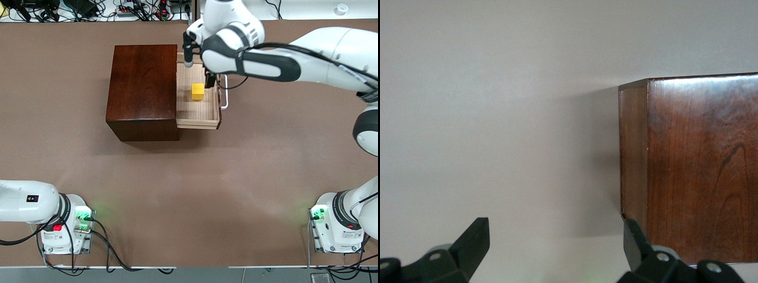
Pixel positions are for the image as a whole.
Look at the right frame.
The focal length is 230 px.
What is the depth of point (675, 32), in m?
0.546
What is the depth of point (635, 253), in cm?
12.4
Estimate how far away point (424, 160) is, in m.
0.600
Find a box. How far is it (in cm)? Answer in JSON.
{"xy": [693, 171], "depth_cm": 38.8}
